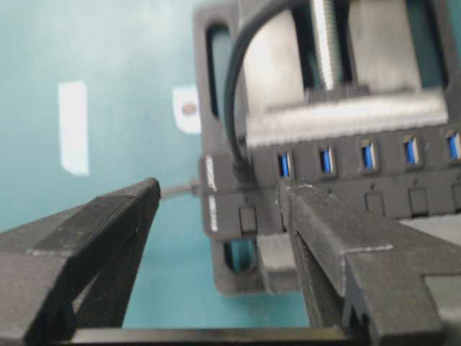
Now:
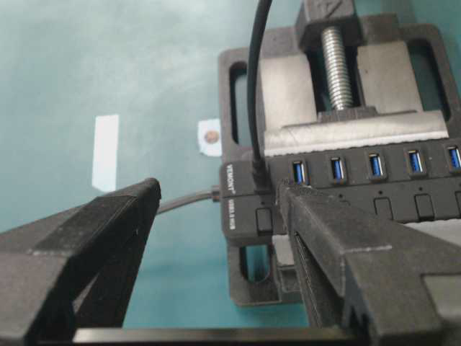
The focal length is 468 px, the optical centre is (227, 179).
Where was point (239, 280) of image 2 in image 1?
[224, 272]
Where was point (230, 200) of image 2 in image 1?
[212, 199]
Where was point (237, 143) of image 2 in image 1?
[217, 118]
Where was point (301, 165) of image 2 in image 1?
[287, 157]
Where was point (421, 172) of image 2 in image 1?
[416, 164]
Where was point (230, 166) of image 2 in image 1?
[210, 159]
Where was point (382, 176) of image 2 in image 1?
[375, 168]
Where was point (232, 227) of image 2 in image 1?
[214, 228]
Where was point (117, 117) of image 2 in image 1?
[83, 84]
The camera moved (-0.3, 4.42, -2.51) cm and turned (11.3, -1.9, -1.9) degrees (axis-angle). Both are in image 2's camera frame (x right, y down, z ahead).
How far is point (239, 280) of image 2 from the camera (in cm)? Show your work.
Match in image 1: (224, 272)
Lens distortion: small
Without the rotation = (224, 272) rotated by (-11.3, 1.9, 1.9) degrees = (235, 373)
Shift in y = 373 - 280 = 93 px
Pixels from centre = 373 - 179 = 194 px
Depth = (focal length * move down - pixels from centre * move ahead) / shift = (468 * 4.42 - 194 * (-2.51)) / 93 = (2068.56 - (-486.94)) / 93 = 2555.5 / 93 = 27.5 cm
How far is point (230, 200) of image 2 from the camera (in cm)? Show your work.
Match in image 1: (212, 199)
Lens distortion: small
Without the rotation = (212, 199) rotated by (-11.3, 1.9, 1.9) degrees = (225, 293)
Shift in y = 293 - 200 = 93 px
Pixels from centre = 293 - 179 = 114 px
Depth = (focal length * move down - pixels from centre * move ahead) / shift = (468 * 4.42 - 114 * (-2.51)) / 93 = (2068.56 - (-286.14)) / 93 = 2354.7 / 93 = 25.3 cm
